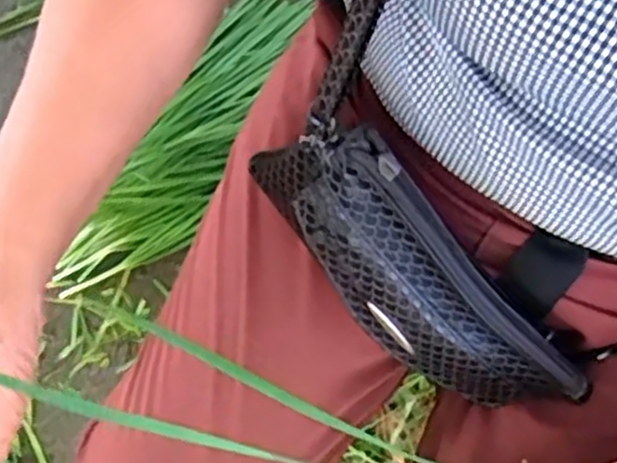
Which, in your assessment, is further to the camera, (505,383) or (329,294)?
(329,294)

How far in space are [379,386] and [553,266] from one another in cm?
14.5

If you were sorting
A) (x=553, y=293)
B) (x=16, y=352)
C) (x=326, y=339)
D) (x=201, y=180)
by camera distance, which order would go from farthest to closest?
(x=201, y=180) → (x=326, y=339) → (x=553, y=293) → (x=16, y=352)

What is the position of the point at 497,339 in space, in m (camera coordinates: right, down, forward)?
(0.093, 0.054, 0.359)

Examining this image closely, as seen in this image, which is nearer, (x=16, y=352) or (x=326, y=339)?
(x=16, y=352)

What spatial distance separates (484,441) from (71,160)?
25.7 cm

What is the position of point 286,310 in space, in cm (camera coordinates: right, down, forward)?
(-1.2, 4.4, 41.2)

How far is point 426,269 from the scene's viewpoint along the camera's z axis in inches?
13.44

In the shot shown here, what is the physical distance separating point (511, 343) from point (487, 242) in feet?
0.17

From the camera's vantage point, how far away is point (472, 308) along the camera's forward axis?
34.6 centimetres

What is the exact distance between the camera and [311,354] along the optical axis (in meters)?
0.41

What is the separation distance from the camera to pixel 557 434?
0.38 meters

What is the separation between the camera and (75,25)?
351 millimetres

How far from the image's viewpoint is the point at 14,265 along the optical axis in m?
0.33

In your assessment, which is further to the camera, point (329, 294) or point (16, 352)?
point (329, 294)

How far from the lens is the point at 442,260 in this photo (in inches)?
13.16

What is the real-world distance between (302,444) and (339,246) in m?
0.14

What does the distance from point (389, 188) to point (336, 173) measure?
0.02 m

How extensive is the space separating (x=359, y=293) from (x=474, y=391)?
91mm

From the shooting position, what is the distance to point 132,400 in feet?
1.41

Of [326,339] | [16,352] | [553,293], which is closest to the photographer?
[16,352]

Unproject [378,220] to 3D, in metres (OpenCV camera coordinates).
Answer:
(0.032, -0.005, 0.330)

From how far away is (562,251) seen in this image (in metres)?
0.35
